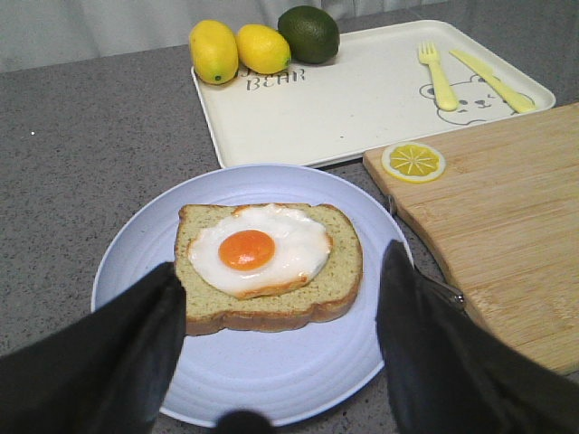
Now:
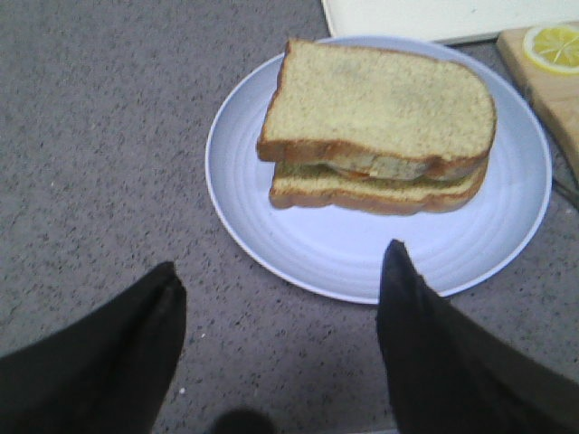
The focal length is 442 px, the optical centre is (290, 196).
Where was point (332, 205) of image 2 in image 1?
[225, 329]
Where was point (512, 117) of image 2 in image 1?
[378, 224]
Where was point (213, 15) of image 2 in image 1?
[111, 159]
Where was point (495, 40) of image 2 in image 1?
[361, 159]
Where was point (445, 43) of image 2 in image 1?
[321, 165]
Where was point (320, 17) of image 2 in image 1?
[211, 153]
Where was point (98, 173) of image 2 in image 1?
out of view
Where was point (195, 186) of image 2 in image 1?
hidden
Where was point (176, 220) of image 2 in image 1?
hidden
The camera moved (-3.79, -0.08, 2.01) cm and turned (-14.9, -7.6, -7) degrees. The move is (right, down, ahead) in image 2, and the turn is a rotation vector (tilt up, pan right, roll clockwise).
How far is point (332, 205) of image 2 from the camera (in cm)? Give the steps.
In image 1: (225, 329)
Lens distortion: small
Without the rotation = (225, 329) rotated by (14.9, 7.6, 7) degrees = (278, 205)
Shift in x = 278 - 332 = -54 px
Pixels from centre = 278 - 290 = -12 px
Depth = (focal length * move right - pixels from centre * move ahead) / shift = (442 * (-3.79) - (-12) * 2.01) / (-54) = (-1675.18 - (-24.12)) / (-54) = -1651.06 / (-54) = 30.6 cm
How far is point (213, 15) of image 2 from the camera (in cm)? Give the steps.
In image 1: (111, 159)
Lens distortion: small
Without the rotation = (111, 159) rotated by (14.9, 7.6, 7) degrees = (180, 23)
Shift in x = 180 - 213 = -33 px
Pixels from centre = 180 - 290 = -110 px
Depth = (focal length * move right - pixels from centre * move ahead) / shift = (442 * (-3.79) - (-110) * 2.01) / (-33) = (-1675.18 - (-221.1)) / (-33) = -1454.08 / (-33) = 44.1 cm
